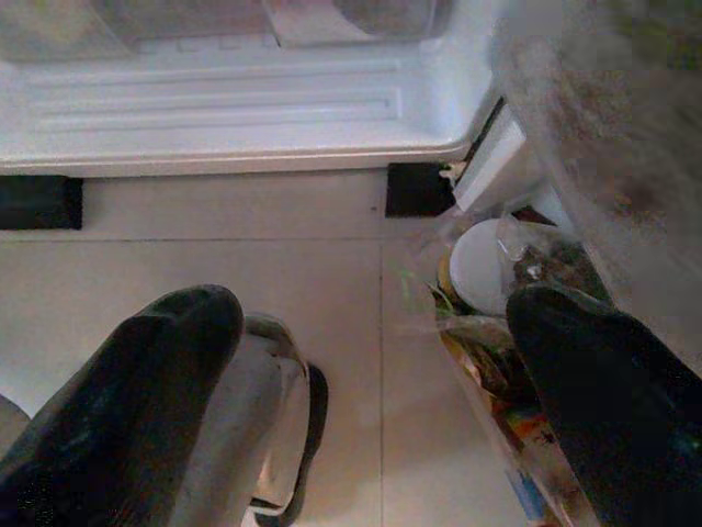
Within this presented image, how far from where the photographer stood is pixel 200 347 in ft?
0.270

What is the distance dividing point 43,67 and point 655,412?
65.0 cm

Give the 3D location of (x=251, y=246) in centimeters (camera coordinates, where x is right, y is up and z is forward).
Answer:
(-12.9, 1.4, 56.7)

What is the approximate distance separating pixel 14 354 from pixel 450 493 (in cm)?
59.0

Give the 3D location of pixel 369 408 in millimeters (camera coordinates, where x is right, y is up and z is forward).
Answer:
(21, -188, 546)

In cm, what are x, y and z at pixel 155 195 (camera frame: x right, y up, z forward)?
(-26.1, 8.1, 58.2)

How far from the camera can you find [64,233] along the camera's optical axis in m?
0.591

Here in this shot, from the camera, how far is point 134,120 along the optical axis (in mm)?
501

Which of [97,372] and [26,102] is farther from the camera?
[26,102]

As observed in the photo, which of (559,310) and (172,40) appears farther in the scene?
(172,40)

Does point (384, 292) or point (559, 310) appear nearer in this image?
point (559, 310)

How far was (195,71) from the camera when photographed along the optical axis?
1.620 ft

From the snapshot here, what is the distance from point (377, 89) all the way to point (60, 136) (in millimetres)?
372

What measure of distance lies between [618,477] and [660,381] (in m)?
0.018

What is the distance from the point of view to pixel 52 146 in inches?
20.21

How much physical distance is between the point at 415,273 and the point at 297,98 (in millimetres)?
246

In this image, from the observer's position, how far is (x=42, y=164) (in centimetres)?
52.6

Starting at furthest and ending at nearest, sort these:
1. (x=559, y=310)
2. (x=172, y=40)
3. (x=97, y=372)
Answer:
(x=172, y=40) > (x=559, y=310) > (x=97, y=372)

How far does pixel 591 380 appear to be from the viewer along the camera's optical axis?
0.073 meters

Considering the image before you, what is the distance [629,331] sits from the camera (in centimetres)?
7.0

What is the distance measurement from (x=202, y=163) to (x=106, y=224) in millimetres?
185

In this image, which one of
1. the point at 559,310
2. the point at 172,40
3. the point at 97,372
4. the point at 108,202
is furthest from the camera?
the point at 108,202

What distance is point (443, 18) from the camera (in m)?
0.426
